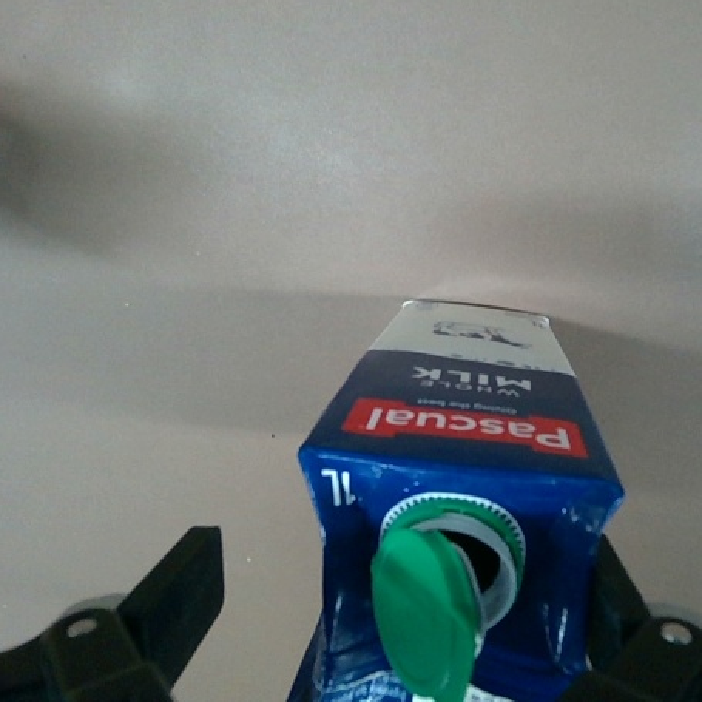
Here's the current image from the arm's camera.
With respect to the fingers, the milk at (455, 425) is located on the right.
